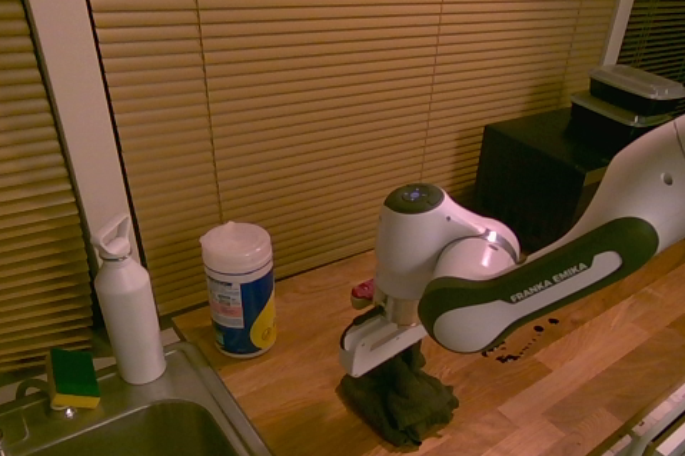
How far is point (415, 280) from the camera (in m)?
0.706
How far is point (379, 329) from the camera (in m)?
0.750
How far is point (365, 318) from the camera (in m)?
0.739
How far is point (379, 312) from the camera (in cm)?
75.0
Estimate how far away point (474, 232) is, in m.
0.667
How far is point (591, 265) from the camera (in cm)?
54.6
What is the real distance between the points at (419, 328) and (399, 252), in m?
0.176
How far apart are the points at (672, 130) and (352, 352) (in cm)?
45.4
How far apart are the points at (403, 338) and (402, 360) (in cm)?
9.9
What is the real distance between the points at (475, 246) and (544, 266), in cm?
11.3
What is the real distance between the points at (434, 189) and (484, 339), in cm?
19.0
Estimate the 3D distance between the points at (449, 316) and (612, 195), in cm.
20.2
